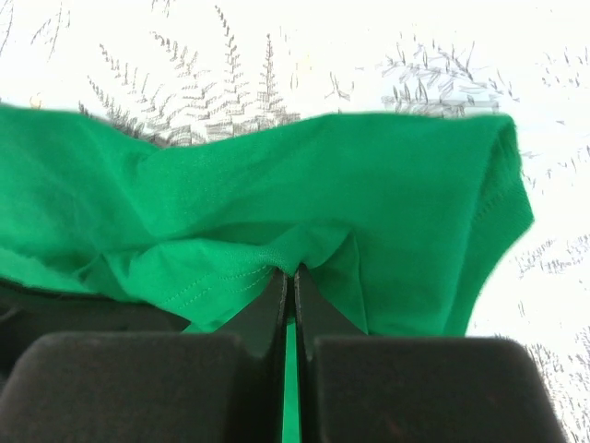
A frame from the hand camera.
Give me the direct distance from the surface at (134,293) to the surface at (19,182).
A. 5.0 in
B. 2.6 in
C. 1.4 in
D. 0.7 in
A.
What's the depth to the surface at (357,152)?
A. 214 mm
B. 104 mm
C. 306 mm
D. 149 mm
D.
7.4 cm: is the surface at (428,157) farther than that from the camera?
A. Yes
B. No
A.
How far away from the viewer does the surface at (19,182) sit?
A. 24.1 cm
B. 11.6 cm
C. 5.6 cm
A.
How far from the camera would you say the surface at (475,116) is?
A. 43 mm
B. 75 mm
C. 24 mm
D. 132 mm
D.
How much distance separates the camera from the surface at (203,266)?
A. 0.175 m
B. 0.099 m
A.
